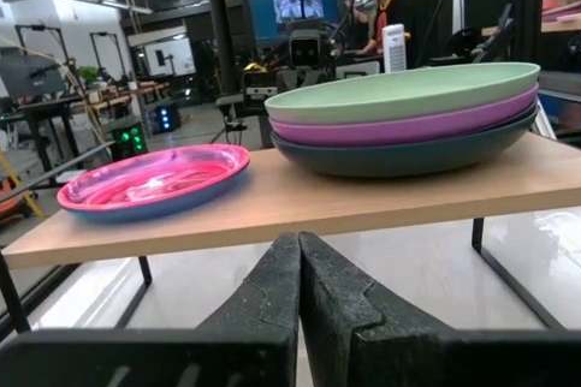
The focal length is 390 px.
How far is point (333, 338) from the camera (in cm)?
7.1
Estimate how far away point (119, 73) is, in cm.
447.5
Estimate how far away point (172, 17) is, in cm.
431.5
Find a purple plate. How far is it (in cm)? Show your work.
Location: (454, 124)
Edges: (284, 139), (529, 106)
Size in pixels = √((529 − 284)² + (139 − 106)²) = 247 px
Real size ≈ 16.0 cm
Distance from the camera = focal length × real size ÷ size in pixels = 390 × 16.0 ÷ 247 = 25.3 cm
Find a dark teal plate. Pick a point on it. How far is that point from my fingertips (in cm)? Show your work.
Where the fingertips would meet: at (299, 257), depth ≈ 11.0 cm
Dark teal plate: at (432, 156), depth ≈ 24.1 cm
Forward = object depth − fingertip depth = 24.1 − 11.0 = 13.1 cm
Right of the fingertips ≈ 9.5 cm
Down from the fingertips ≈ -3.9 cm
Straight-line distance = √(forward² + right² + down²) = √(13.1² + 9.5² + (-3.9)²) = 16.6 cm
